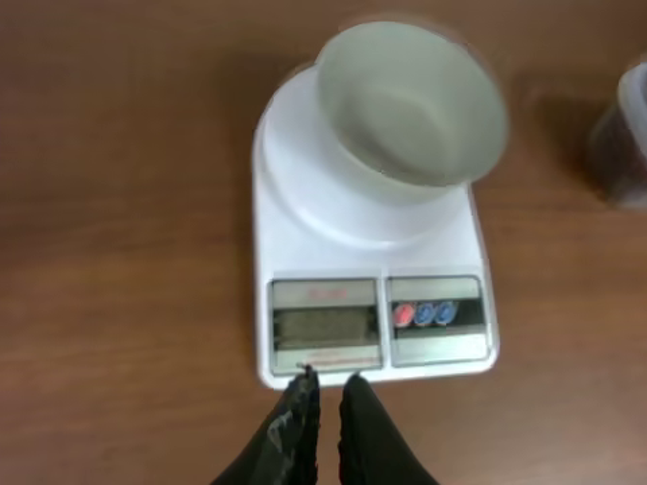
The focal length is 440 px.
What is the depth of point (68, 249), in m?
0.260
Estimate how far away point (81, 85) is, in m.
0.304
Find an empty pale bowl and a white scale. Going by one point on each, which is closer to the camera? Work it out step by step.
Empty pale bowl: at (410, 101), depth ≈ 31.0 cm
White scale: at (372, 276), depth ≈ 27.6 cm
Depths: 27.6 < 31.0
Closer: white scale
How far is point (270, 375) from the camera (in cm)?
24.6
